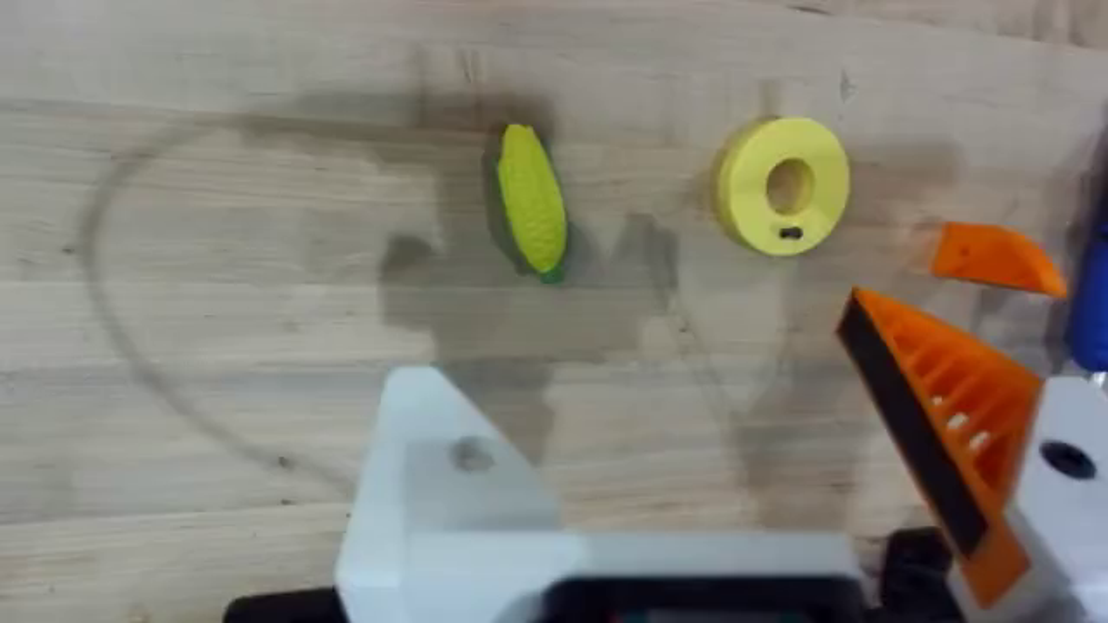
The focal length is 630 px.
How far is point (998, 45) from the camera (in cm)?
46.5
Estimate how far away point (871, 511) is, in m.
0.478
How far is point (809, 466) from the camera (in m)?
0.460
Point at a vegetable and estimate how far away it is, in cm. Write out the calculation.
Position in the image: (532, 198)
Edge pixels: (514, 126), (553, 282)
Size in pixels = sqrt((553 - 514)^2 + (282 - 126)^2) = 161 px
Actual size ≈ 9.2 cm
Distance from the camera = focal length * actual size / size in pixels = 630 * 9.2 / 161 = 36.0 cm
